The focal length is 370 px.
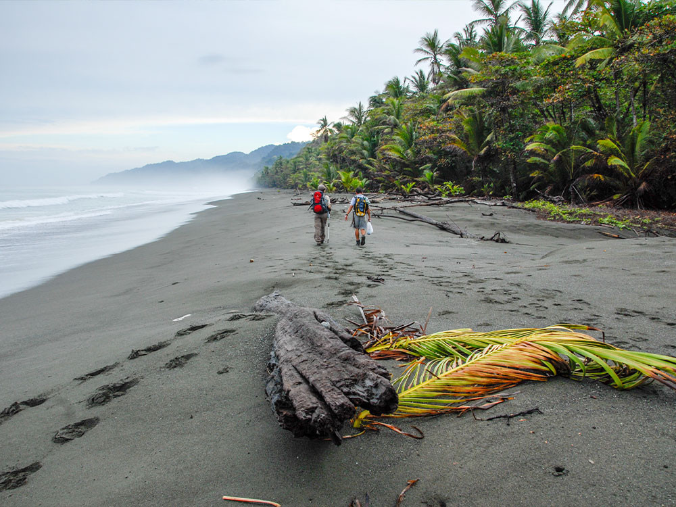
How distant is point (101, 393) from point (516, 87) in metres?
19.6

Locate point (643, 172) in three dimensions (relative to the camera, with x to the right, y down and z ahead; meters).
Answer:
(10.61, -2.83, 12.88)

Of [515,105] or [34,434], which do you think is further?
[515,105]

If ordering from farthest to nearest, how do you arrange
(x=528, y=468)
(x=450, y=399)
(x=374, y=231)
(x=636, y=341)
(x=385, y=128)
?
(x=385, y=128) > (x=374, y=231) > (x=636, y=341) > (x=450, y=399) > (x=528, y=468)

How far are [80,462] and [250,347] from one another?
4.21ft

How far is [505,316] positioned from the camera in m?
3.50

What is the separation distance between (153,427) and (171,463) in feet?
1.31

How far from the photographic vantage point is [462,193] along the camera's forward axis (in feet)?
67.8

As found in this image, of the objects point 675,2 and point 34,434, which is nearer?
point 34,434

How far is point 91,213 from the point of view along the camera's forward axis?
2334cm

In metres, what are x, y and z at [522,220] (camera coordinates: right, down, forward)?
(5.91, -1.07, 11.89)

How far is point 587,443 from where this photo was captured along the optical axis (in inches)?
66.4

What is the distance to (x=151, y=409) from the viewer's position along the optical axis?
7.90 ft

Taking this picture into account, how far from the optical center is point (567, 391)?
6.68ft

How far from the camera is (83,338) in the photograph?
13.9ft

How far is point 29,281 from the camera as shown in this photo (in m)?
7.91

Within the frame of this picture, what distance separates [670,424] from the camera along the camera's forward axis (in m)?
1.72

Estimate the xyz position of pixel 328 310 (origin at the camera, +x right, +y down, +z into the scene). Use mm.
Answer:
(-95, 593, 3844)

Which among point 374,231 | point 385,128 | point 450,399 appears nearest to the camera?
point 450,399

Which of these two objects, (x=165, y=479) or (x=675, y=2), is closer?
(x=165, y=479)

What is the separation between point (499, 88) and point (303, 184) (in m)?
33.9

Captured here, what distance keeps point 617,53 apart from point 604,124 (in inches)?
106

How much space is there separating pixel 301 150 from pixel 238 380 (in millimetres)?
80327
